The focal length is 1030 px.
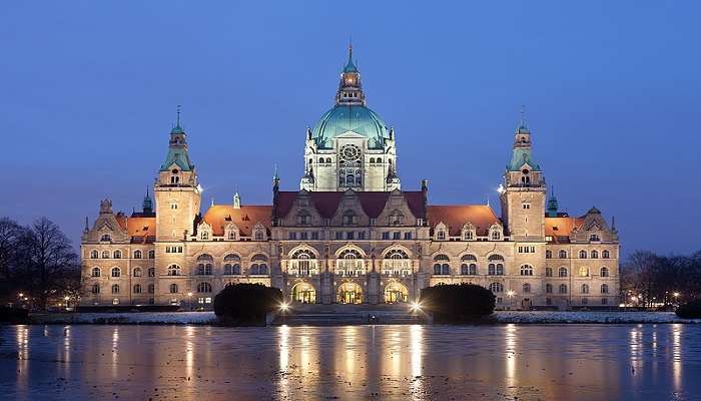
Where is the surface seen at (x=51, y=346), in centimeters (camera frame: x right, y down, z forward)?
(-1469, 716, 5059)

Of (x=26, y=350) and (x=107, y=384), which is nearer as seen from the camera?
(x=107, y=384)

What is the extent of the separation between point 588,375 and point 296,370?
33.6 ft

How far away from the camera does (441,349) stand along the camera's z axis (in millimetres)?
48062

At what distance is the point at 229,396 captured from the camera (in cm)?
2961

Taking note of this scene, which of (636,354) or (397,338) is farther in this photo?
(397,338)

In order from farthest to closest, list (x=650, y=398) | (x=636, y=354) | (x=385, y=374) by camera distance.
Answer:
1. (x=636, y=354)
2. (x=385, y=374)
3. (x=650, y=398)

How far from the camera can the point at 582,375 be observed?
35406 mm

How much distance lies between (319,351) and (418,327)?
3148 cm

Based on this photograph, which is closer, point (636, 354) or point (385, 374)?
point (385, 374)

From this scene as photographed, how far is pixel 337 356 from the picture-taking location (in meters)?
43.7

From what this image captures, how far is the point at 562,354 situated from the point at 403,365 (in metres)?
9.28

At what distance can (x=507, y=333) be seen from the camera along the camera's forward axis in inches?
2537

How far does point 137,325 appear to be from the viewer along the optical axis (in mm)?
79625

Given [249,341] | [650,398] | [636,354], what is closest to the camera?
[650,398]

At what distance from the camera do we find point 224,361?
134 feet

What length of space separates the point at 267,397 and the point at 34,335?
36.6 m

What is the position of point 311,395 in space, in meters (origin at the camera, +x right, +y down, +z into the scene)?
(-1.12, 5.66, 29.92)

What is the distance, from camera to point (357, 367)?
125 feet

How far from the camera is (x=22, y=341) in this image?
5500 centimetres

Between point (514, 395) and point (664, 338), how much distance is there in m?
31.3

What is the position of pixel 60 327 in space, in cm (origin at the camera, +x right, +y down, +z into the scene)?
(-2126, 929, 7550)

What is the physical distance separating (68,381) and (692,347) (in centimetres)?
3109
